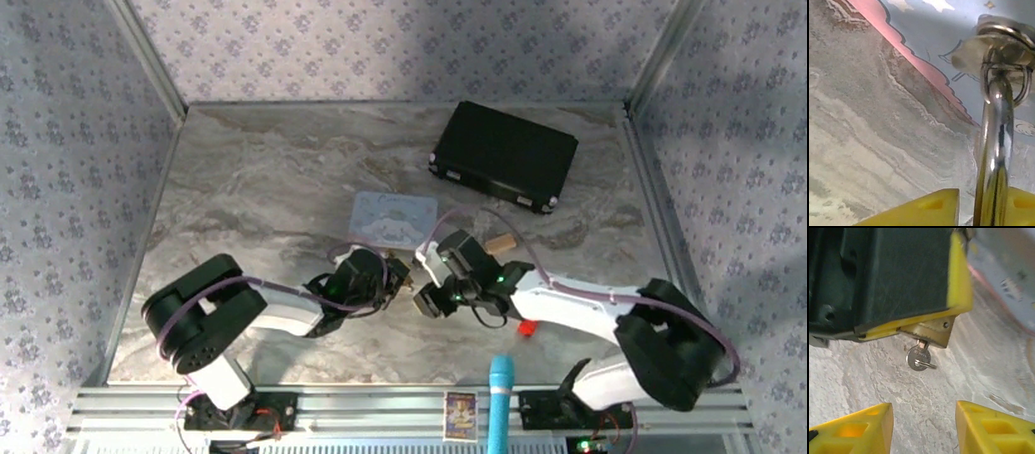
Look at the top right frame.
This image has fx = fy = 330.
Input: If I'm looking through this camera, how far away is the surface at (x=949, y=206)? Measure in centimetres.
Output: The depth is 8.0 cm.
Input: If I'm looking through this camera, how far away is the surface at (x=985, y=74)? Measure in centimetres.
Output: The depth is 6.3 cm.
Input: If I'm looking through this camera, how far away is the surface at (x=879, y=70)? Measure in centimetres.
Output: The depth is 10.0 cm.
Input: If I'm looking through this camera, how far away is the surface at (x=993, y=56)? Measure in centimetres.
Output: The depth is 6.2 cm.
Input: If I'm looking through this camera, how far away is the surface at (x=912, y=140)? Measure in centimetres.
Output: The depth is 12.3 cm.
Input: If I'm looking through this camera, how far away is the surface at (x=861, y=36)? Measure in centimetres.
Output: The depth is 9.0 cm.
